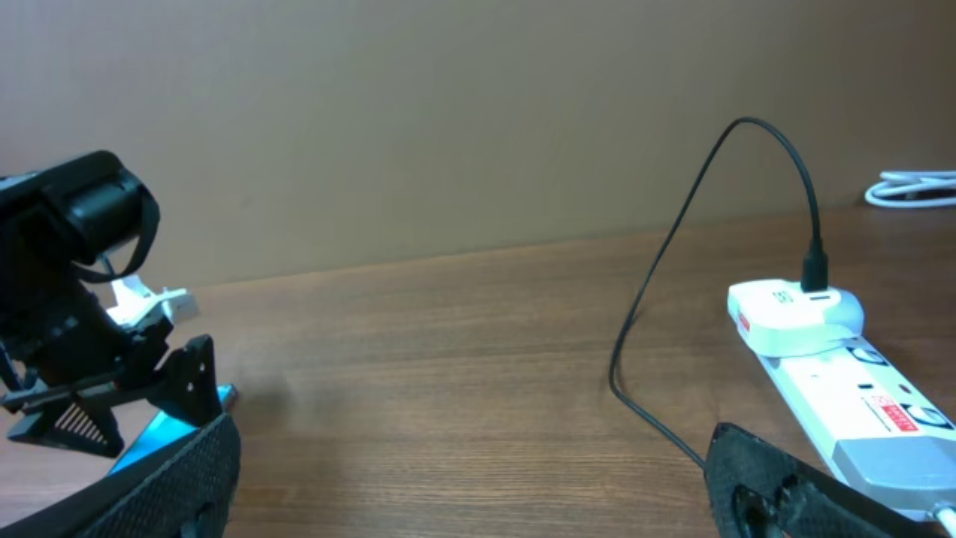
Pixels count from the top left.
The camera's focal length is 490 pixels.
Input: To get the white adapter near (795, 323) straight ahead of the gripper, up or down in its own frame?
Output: down
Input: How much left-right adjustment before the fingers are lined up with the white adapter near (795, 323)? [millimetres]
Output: right by 206 millimetres
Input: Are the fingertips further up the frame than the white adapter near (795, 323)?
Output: no
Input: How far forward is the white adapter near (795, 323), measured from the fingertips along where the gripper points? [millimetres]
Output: about 196 millimetres
